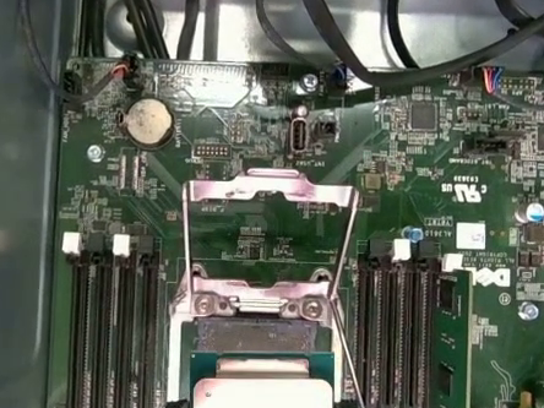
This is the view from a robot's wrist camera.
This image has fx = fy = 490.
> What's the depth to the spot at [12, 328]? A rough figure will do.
173 mm
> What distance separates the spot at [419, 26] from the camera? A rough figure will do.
243 mm
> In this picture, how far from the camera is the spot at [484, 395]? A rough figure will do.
220 mm
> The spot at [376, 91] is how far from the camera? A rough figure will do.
225 mm
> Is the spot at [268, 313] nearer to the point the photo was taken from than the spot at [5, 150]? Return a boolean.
False
